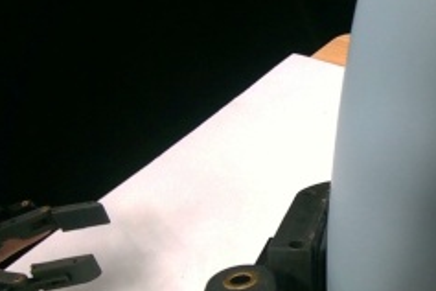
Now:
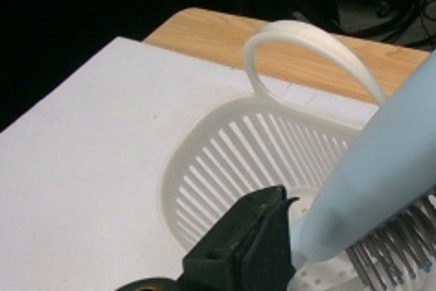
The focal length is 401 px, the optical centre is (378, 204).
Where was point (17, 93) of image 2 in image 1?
[191, 99]
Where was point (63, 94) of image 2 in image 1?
[253, 93]
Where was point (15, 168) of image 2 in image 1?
[221, 143]
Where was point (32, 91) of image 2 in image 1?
[200, 98]
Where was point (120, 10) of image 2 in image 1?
[271, 37]
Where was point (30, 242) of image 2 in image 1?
[233, 193]
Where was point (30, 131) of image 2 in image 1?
[230, 118]
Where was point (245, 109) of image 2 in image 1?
hidden
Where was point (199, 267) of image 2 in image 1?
on the gripper
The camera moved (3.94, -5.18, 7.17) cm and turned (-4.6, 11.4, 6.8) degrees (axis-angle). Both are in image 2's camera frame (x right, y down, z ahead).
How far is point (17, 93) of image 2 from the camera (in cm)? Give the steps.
In image 1: (191, 99)
Lens distortion: small
With the camera's turn undone = (191, 99) rotated by (4.6, -11.4, -6.8) degrees = (60, 79)
Parallax in x = 60 - 17 = 43 px
Pixels from centre = 60 - 378 = -318 px
Depth = (focal length * move right - pixels from centre * move ahead) / parallax = (401 * 3.94 - (-318) * 7.17) / 43 = (1579.94 - (-2280.06)) / 43 = 3860 / 43 = 89.8 cm
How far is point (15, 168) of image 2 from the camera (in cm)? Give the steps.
In image 1: (221, 143)
Lens distortion: small
With the camera's turn undone = (221, 143) rotated by (4.6, -11.4, -6.8) degrees = (107, 128)
Parallax in x = 107 - 15 = 92 px
Pixels from centre = 107 - 378 = -271 px
Depth = (focal length * move right - pixels from centre * move ahead) / parallax = (401 * 3.94 - (-271) * 7.17) / 92 = (1579.94 - (-1943.07)) / 92 = 3523.01 / 92 = 38.3 cm
